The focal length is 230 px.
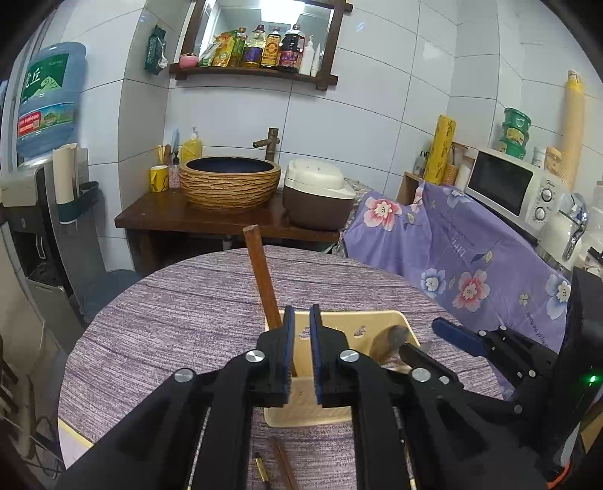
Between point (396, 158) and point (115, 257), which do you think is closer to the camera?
point (115, 257)

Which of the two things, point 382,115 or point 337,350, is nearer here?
point 337,350

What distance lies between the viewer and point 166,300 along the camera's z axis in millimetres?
365

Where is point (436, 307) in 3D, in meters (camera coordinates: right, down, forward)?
(0.313, 0.127, 0.466)

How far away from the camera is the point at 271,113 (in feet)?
2.978

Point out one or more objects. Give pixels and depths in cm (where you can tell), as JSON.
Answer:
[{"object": "chopstick", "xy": [261, 274], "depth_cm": 16.6}, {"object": "woven-look basin", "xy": [230, 180], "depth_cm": 64.1}, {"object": "holder", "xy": [376, 320], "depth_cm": 22.3}, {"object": "dark wooden counter", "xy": [196, 222], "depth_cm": 65.4}, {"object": "floral purple cover", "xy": [472, 261], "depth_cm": 67.1}, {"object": "water dispenser", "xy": [48, 98]}]

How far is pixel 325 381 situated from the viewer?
0.068m

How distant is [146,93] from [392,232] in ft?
3.527

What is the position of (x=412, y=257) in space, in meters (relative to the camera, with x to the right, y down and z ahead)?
(0.407, 0.017, 0.790)

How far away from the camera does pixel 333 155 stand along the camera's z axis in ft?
3.470

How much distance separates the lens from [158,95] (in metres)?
0.679

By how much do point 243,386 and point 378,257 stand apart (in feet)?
2.418

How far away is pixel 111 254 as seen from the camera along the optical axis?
712 millimetres

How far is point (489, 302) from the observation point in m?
0.549

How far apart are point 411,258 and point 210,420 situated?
86.2 centimetres

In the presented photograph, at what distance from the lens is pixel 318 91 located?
877 millimetres

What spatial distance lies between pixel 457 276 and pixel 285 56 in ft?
3.578

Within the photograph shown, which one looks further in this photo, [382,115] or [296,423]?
[382,115]
